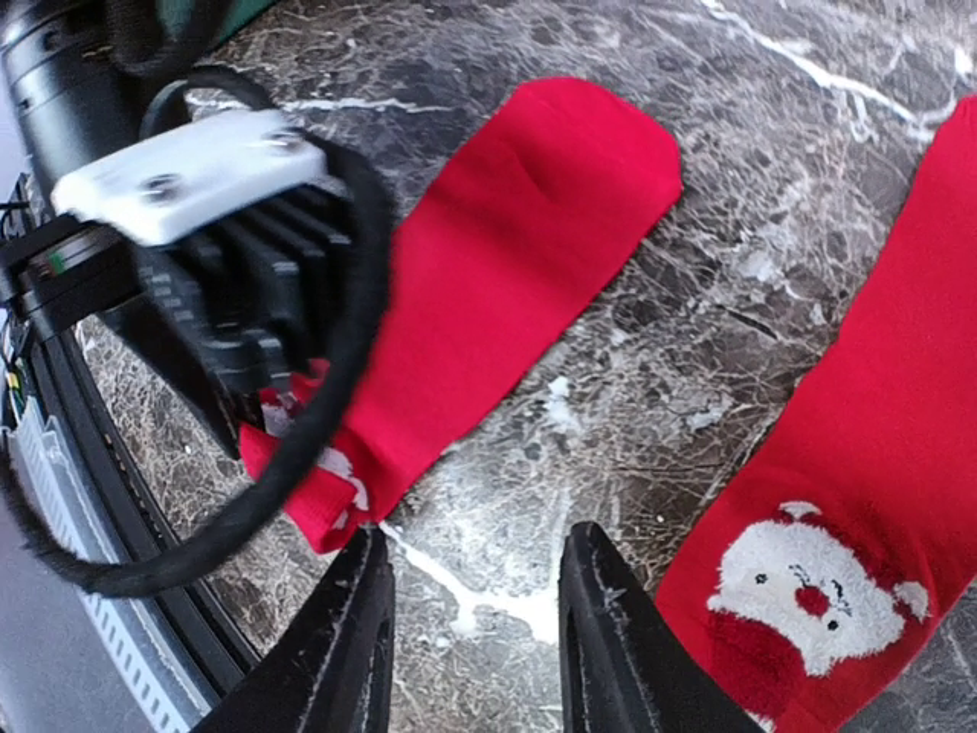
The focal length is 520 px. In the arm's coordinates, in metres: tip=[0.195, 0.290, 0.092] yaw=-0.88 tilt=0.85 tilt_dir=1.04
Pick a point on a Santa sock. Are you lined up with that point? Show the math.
Santa sock: pixel (822, 568)
Where the gripper would land if it went straight down: (579, 507)
Gap right in the image: about 0.076 m
Gap up in the image: about -0.020 m
Image right, in the arm's axes = (cos(yaw), sin(yaw)) = (cos(-0.88), sin(-0.88)) = (0.637, -0.771)
Image up, in the arm's axes = (-sin(yaw), cos(yaw)) = (0.771, 0.637)
Move = gap right * image right + gap up * image up = 0.076 * (0.637, -0.771) + (-0.020) * (0.771, 0.637) = (0.033, -0.071) m
New position = tip + move = (0.195, 0.290) + (0.033, -0.071) = (0.228, 0.219) m
Distance to move = sqrt(0.033^2 + (-0.071)^2) = 0.078 m
Lined up (within 0.02 m)? 0.078 >= 0.02, so no
